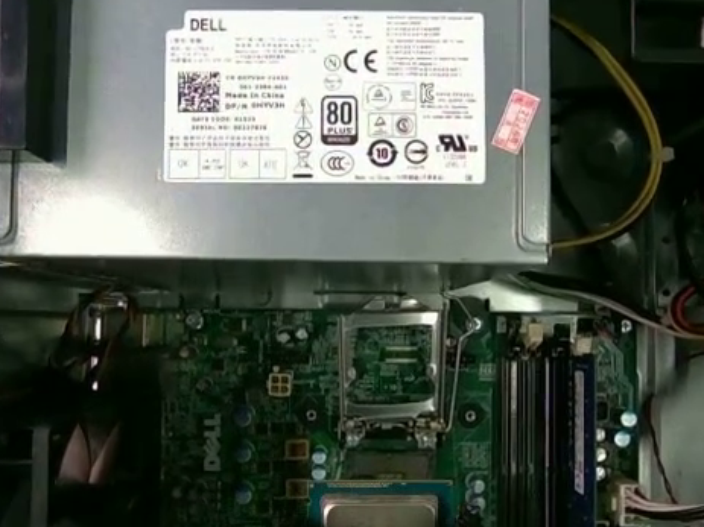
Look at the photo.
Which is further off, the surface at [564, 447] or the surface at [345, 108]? the surface at [564, 447]
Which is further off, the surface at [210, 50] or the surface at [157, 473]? the surface at [157, 473]
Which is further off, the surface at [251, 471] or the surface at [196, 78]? the surface at [251, 471]
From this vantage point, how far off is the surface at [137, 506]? roughly 8.5 inches
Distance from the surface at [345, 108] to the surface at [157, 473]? roughly 6.2 inches
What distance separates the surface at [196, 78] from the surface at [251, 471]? roughly 7.5 inches
